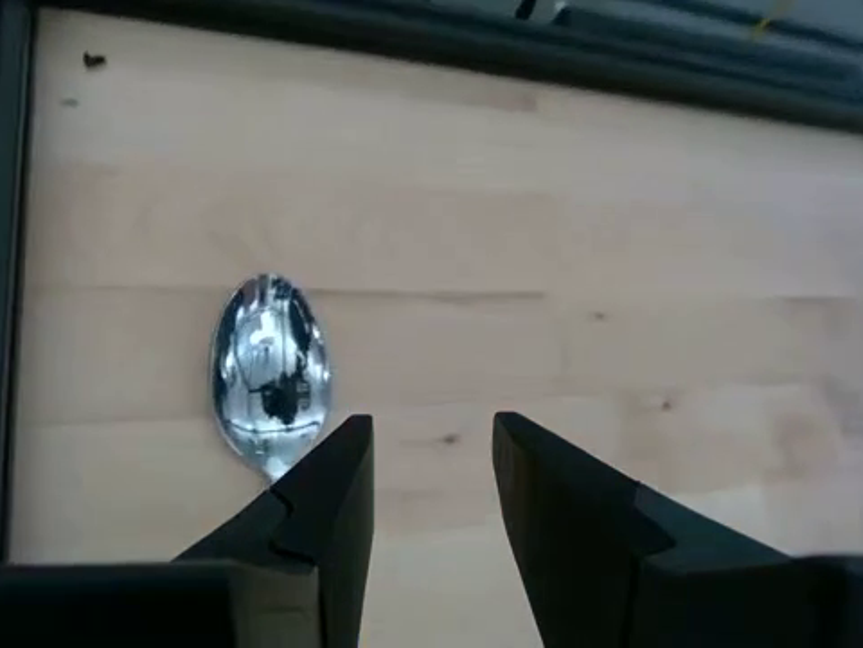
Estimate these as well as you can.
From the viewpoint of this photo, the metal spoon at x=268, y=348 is 0.205 m away.
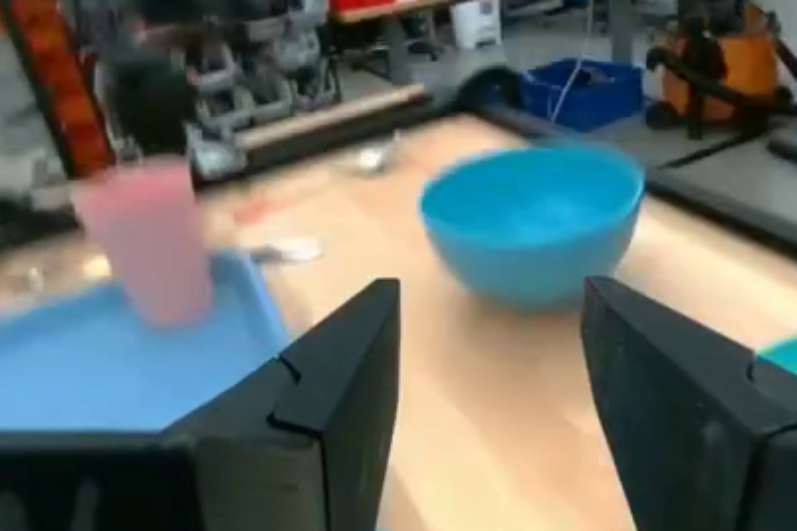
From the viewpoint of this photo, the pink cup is 0.462 m away.
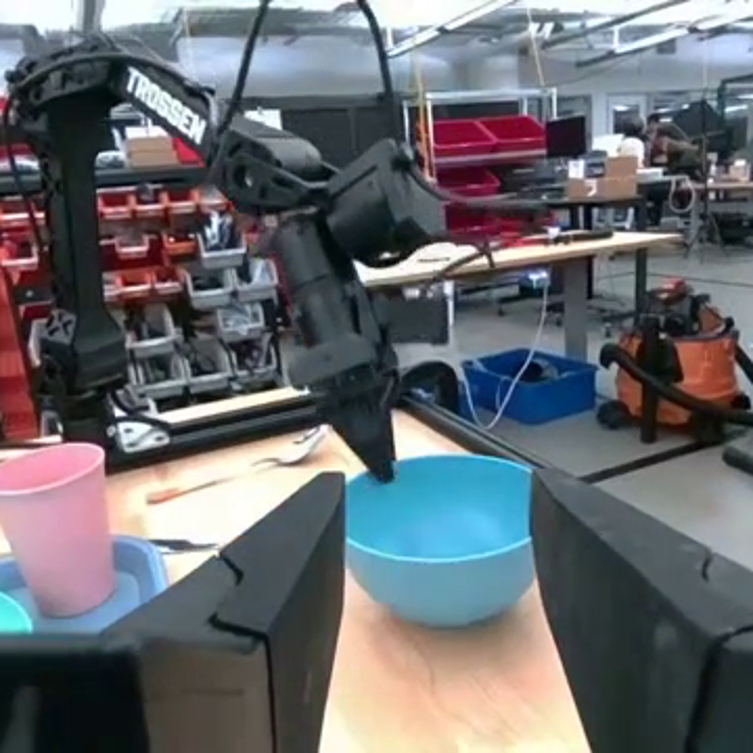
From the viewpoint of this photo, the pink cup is 0.451 m away.
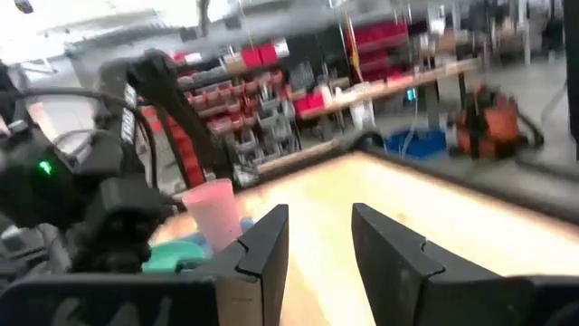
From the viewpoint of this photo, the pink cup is 0.443 m away.
